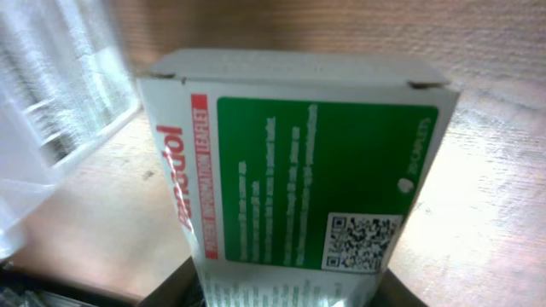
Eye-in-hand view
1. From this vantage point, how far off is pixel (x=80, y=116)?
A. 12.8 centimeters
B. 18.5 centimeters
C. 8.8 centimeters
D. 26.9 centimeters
A.
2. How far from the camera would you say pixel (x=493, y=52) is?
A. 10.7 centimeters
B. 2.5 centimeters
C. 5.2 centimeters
A.
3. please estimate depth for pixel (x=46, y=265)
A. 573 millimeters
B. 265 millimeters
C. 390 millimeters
C.
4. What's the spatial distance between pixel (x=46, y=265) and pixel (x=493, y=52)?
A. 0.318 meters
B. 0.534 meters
B.
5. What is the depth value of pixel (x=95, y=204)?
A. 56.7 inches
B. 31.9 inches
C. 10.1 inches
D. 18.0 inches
C.
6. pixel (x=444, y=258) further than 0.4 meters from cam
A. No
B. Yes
A.
